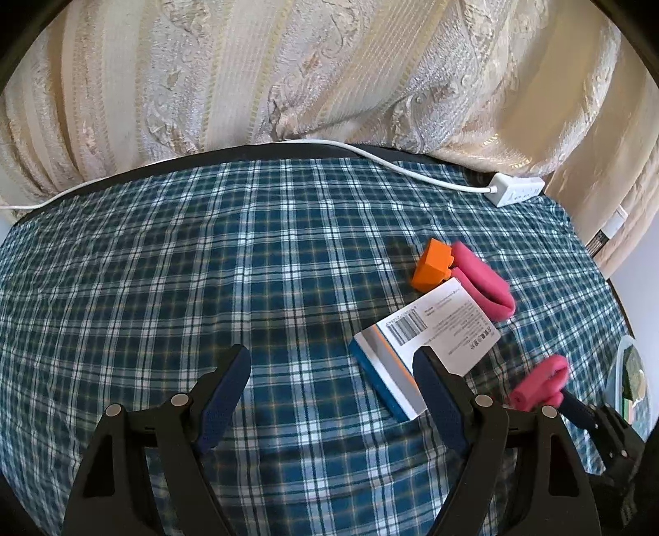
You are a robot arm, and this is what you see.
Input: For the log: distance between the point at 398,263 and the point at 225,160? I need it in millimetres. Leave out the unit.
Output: 251
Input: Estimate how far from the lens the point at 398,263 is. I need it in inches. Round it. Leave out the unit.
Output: 8
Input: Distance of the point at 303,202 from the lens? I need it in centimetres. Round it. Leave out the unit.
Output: 24
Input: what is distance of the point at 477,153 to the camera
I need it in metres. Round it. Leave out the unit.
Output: 0.30
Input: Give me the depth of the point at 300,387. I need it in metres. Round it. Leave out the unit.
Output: 0.15
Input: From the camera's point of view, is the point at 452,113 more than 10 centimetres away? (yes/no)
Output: Yes.
